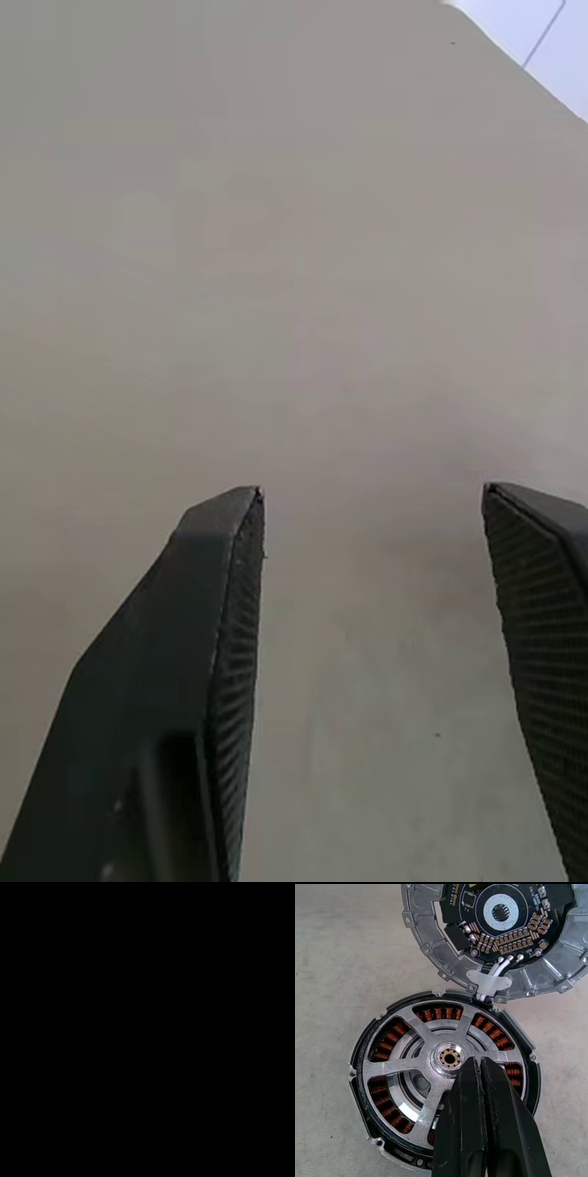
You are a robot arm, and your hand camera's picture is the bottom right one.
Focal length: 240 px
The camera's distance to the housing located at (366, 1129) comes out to 9.2 cm.
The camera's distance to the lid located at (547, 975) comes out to 9.9 cm.
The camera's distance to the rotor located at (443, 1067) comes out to 9.4 cm.
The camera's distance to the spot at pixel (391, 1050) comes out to 11.2 cm.
